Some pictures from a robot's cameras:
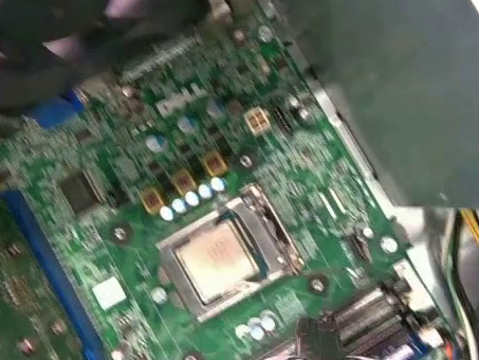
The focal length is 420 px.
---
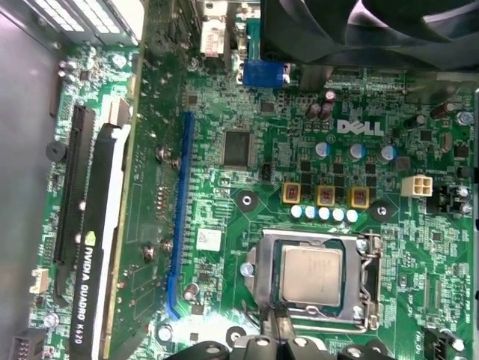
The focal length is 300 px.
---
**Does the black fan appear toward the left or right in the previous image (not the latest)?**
Left.

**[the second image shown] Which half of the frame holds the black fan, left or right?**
Right.

